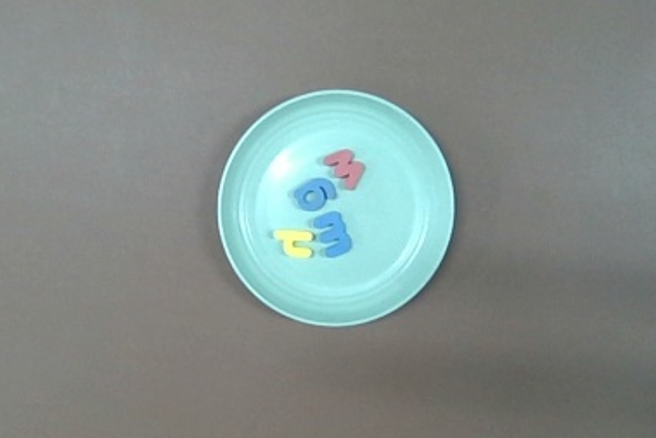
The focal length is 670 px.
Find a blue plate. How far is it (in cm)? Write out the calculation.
Location: (338, 194)
Edge pixels: (252, 292), (418, 125)
Span in the image = sqrt((418 - 252)^2 + (292 - 125)^2) = 235 px
True span: about 19.9 cm
Depth = focal length * true span / span in the image = 670 * 19.9 / 235 = 56.7 cm
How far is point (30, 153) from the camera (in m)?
0.600
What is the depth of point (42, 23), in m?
0.581
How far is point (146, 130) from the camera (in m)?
0.592
